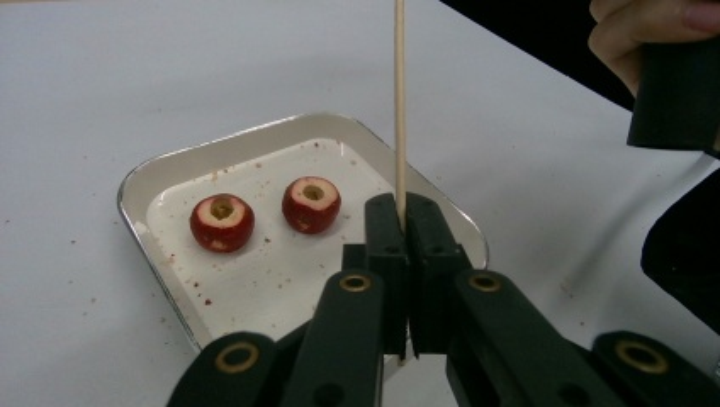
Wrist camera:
1. Let me know the depth of the spot at pixel (418, 228).
0.085 metres
2. I'd like the distance from the camera to the white tray at (170, 170).
0.198 metres
3. Which object has the greater depth, the spot at pixel (109, 316) or the spot at pixel (557, 285)?
The spot at pixel (557, 285)
4. Which one is less deep in the scene, the spot at pixel (87, 355) or the spot at pixel (484, 136)?
The spot at pixel (87, 355)
